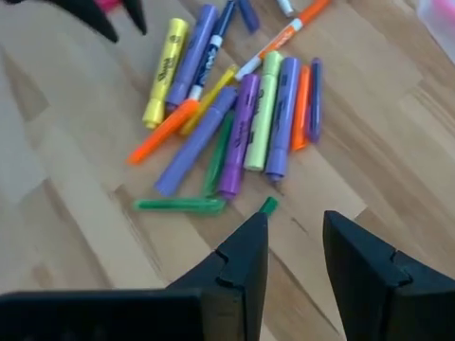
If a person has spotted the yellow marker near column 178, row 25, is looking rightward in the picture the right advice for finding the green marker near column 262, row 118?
Yes
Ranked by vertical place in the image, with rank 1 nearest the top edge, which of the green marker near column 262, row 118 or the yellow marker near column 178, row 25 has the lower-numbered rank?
The yellow marker
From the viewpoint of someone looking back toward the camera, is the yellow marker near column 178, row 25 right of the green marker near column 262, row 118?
Yes
